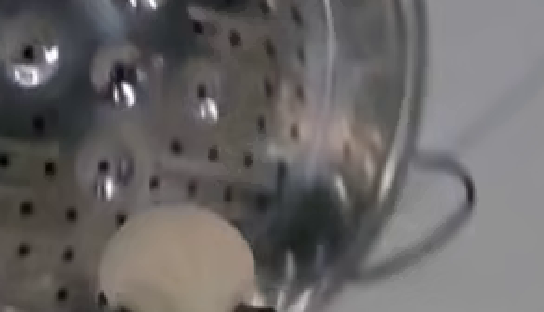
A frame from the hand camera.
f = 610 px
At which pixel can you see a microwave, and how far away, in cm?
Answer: There isn't a microwave in this view.
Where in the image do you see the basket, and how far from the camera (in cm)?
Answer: (54, 34), 30.7 cm
